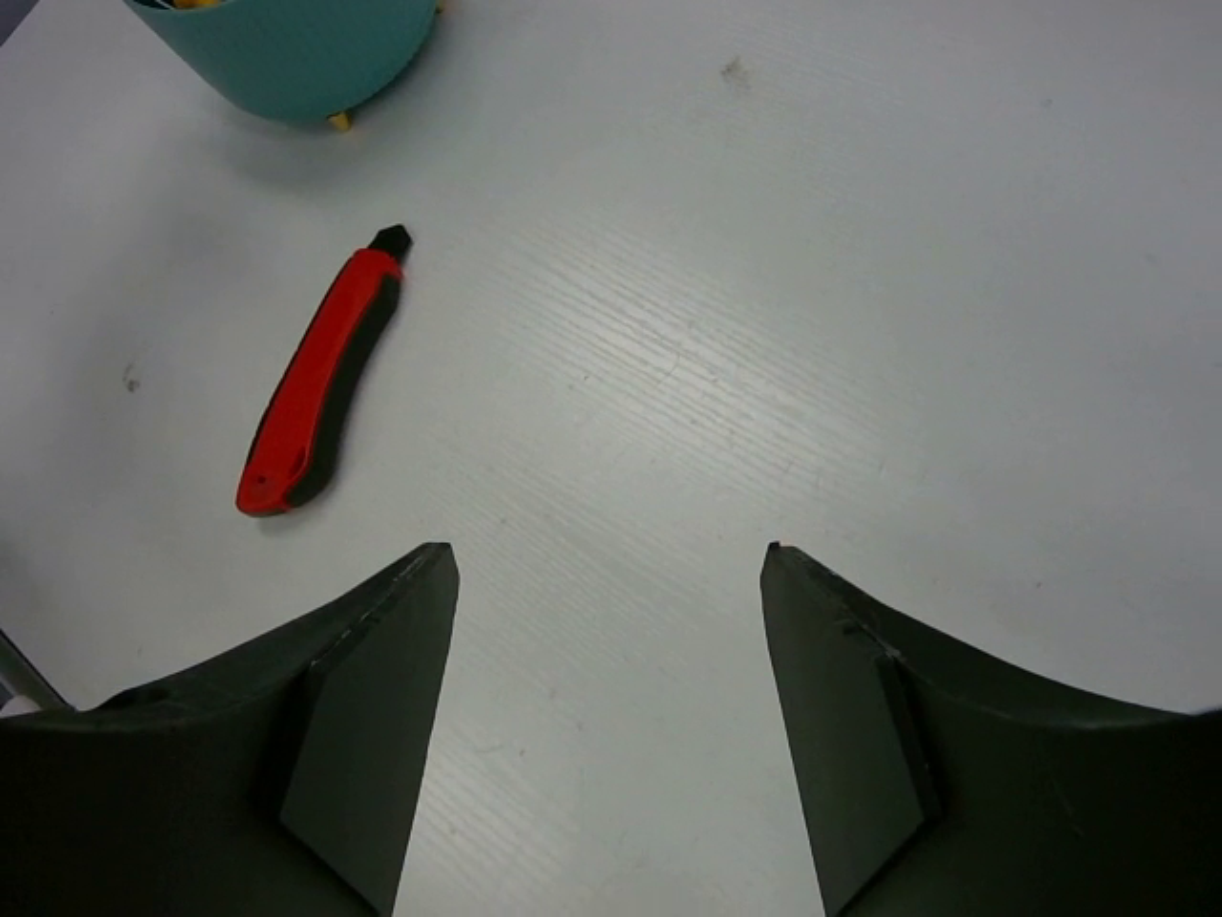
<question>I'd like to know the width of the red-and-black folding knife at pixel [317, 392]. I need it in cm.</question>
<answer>3.3 cm</answer>
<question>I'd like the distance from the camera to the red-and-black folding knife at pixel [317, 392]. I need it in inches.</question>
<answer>13.8 in</answer>
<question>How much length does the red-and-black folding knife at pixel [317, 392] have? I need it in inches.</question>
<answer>6.0 in</answer>
